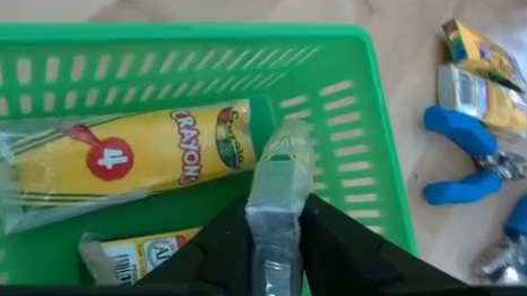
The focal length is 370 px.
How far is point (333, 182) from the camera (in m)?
0.170
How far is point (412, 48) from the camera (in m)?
0.263
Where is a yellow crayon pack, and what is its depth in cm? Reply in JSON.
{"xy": [277, 178], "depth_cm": 9.3}
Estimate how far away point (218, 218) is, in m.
0.087
